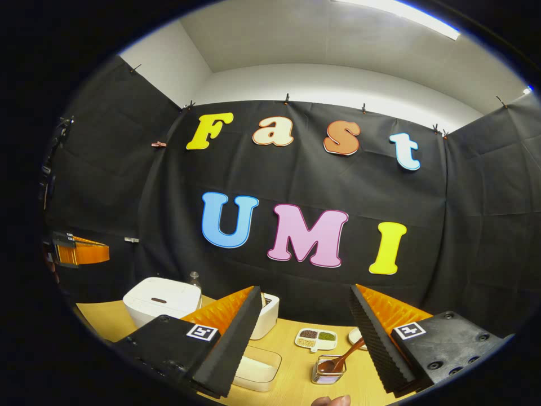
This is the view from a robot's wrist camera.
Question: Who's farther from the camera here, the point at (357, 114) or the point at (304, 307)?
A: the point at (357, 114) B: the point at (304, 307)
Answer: A: the point at (357, 114)

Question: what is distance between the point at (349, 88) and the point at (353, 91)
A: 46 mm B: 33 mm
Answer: A: 46 mm

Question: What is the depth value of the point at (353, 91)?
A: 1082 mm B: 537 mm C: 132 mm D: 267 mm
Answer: A: 1082 mm

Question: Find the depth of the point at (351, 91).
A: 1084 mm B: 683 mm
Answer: A: 1084 mm

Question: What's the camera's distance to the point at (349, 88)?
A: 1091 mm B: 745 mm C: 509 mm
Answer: A: 1091 mm

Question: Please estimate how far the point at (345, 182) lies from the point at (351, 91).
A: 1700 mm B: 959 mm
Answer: B: 959 mm

